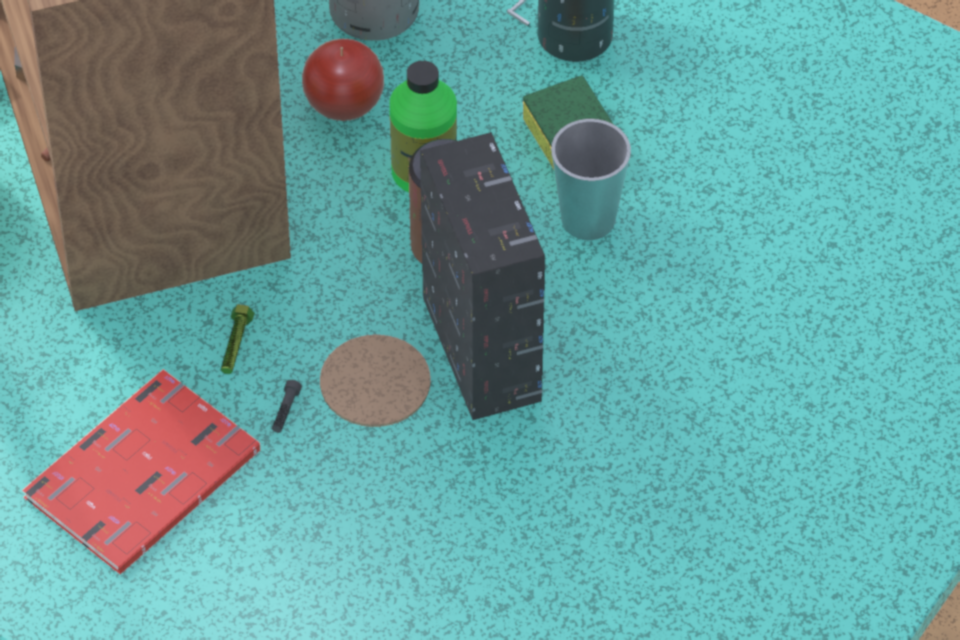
Report the depth value at the bolt @ 286,404.
~343cm

Straight-line distance, the book @ 141,471 to the bottle @ 419,116?
~42cm

How far do you reckon point 88,117 is from point 469,448?
~46cm

